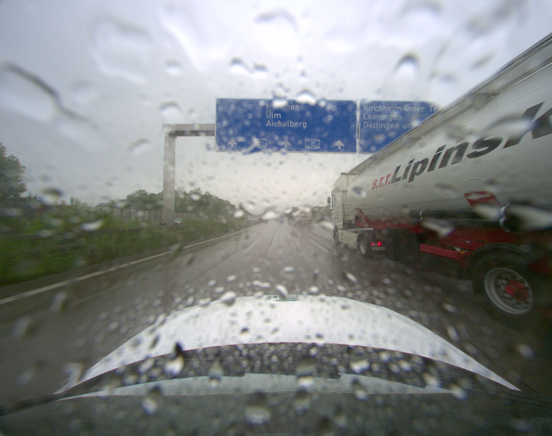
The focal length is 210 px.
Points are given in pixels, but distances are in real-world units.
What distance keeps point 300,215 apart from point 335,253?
1076 inches

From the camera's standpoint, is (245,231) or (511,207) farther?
(245,231)

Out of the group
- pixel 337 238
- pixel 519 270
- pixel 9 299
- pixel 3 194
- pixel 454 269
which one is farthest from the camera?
pixel 3 194

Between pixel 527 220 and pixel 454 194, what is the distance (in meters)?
1.19

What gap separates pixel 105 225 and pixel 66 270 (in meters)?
2.81

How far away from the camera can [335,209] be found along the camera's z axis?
11.6m

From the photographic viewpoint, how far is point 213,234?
63.7 ft

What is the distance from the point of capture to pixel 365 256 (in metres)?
7.13

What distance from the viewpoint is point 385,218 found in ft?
23.1

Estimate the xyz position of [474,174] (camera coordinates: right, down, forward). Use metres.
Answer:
(3.08, -0.66, 3.26)

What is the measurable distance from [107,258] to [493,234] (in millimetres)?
10777

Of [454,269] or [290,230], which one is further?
[290,230]

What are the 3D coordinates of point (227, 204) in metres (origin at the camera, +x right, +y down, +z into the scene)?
(-8.96, -2.12, 35.71)

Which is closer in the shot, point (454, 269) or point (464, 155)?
point (464, 155)

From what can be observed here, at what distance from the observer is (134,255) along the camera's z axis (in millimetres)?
8917

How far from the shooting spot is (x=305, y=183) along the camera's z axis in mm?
15057

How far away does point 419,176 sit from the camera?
4.49 m

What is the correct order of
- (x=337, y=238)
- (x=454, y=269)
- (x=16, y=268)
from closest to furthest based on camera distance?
(x=454, y=269)
(x=16, y=268)
(x=337, y=238)

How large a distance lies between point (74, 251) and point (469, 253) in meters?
10.4

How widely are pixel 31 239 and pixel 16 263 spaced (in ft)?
2.48

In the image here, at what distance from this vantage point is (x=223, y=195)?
3548cm

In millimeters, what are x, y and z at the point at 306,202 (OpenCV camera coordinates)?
(4723, -2418, 35977)

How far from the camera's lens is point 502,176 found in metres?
2.89
